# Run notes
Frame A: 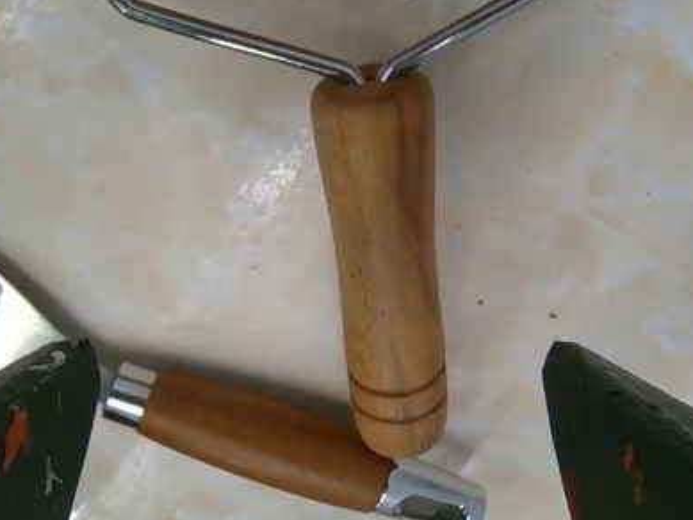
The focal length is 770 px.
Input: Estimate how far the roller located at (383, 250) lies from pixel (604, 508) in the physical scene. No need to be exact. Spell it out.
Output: Ninety-one millimetres
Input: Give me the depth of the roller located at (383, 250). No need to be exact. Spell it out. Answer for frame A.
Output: One hundred ninety-four millimetres
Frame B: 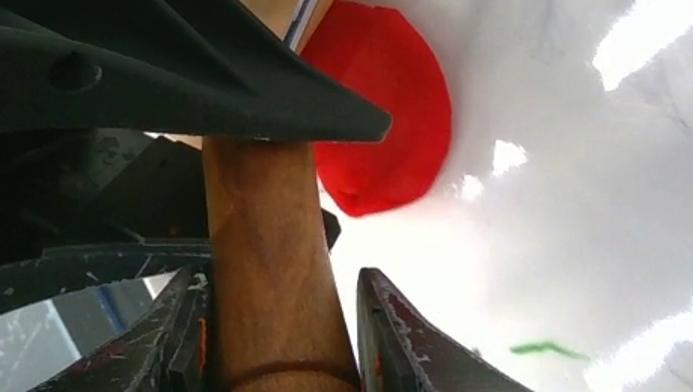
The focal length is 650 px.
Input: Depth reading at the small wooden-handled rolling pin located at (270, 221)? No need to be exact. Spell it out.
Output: One hundred thirty-seven millimetres
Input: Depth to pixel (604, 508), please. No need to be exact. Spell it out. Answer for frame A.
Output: One hundred nineteen millimetres
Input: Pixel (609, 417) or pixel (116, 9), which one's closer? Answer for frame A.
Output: Pixel (609, 417)
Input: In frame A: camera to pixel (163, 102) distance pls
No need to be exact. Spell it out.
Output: Two hundred millimetres
